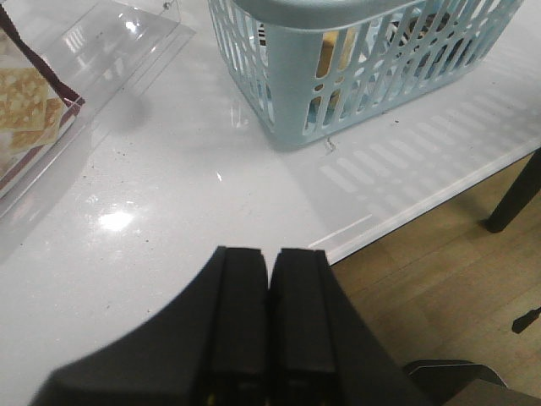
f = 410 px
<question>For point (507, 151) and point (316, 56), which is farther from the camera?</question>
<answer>point (507, 151)</answer>
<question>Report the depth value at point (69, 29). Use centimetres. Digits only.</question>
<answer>50.4</answer>
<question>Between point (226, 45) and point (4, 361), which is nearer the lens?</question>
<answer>point (4, 361)</answer>
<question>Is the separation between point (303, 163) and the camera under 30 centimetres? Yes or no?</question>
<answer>no</answer>
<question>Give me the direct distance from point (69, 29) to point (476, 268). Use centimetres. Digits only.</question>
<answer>107.6</answer>
